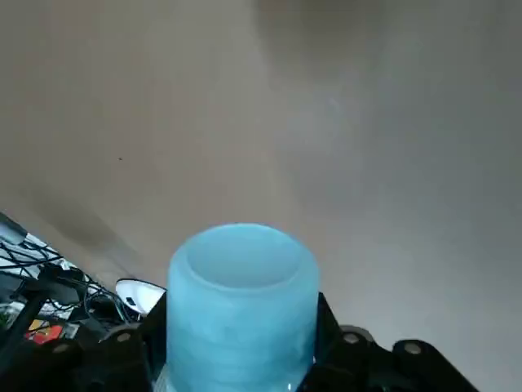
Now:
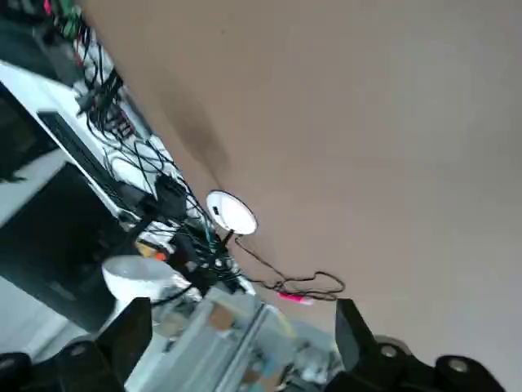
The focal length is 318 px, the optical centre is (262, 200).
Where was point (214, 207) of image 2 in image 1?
[129, 298]
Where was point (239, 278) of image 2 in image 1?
hidden
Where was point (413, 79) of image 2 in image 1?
[347, 214]
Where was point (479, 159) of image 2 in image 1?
[405, 264]
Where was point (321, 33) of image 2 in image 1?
[247, 174]
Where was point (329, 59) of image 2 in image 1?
[256, 193]
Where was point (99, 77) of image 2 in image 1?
out of view
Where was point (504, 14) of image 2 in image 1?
[431, 181]
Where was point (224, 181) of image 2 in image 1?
[132, 270]
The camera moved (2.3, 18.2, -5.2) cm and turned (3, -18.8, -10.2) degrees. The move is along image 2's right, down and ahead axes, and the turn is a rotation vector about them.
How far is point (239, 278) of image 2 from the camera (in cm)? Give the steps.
In image 1: hidden, so can't triangulate
Estimated depth ~ 109.5 cm
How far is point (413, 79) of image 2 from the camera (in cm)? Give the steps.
In image 1: (347, 214)
Lens distortion: small
With the camera's turn undone = (347, 214) rotated by (-3, 18.8, 10.2) degrees = (468, 262)
Parallax in y = 262 - 79 = 183 px
Pixels from centre = 262 - 200 = 62 px
Depth = (focal length * move down - pixels from centre * move ahead) / parallax = (318 * 18.2 - 62 * (-5.2)) / 183 = (5787.6 - (-322.4)) / 183 = 6110 / 183 = 33.4 cm
